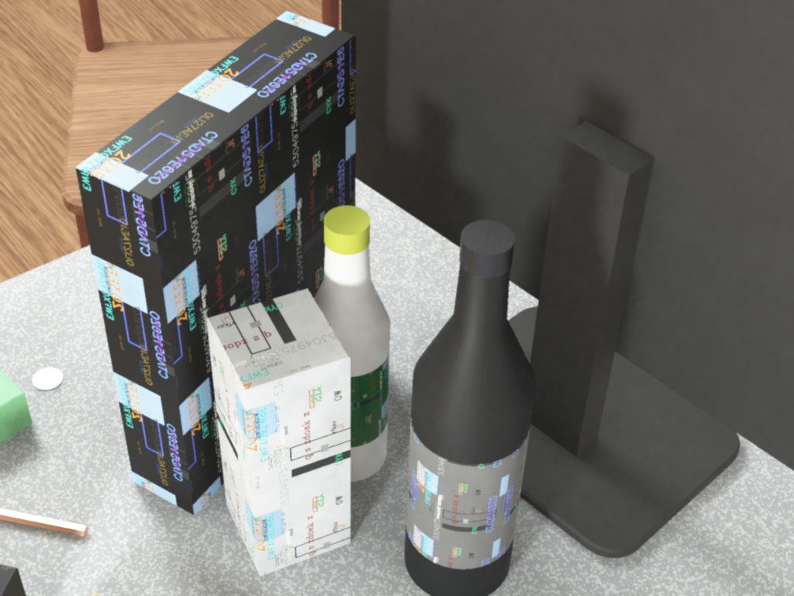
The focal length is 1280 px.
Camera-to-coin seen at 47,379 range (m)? 1.031 m
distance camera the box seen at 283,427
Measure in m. 0.807 m
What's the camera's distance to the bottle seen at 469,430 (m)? 0.765 m
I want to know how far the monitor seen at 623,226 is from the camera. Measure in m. 0.823 m
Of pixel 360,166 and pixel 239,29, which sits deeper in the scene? Pixel 239,29
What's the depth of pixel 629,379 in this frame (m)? 1.036 m
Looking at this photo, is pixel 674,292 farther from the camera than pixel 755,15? Yes
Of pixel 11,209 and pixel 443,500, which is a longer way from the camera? Pixel 11,209
